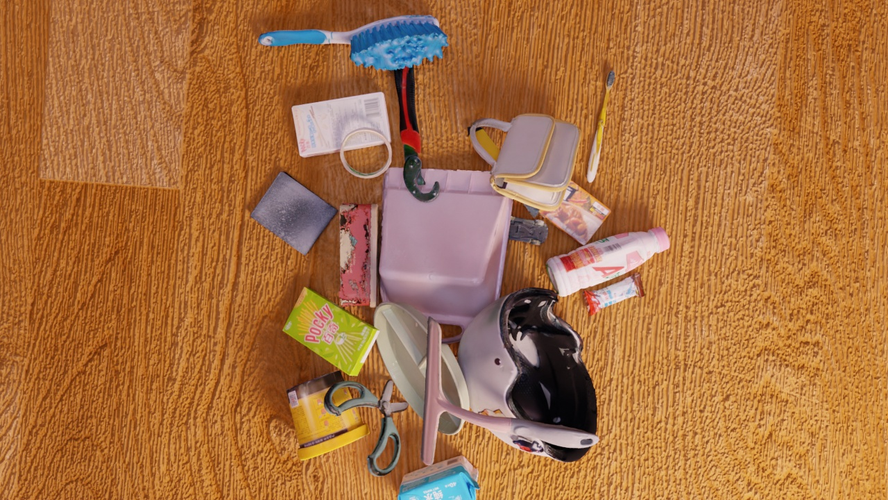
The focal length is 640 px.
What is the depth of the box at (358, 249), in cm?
104.4
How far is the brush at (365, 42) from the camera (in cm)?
105.7
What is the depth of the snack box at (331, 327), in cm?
105.1
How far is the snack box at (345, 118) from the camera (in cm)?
107.7
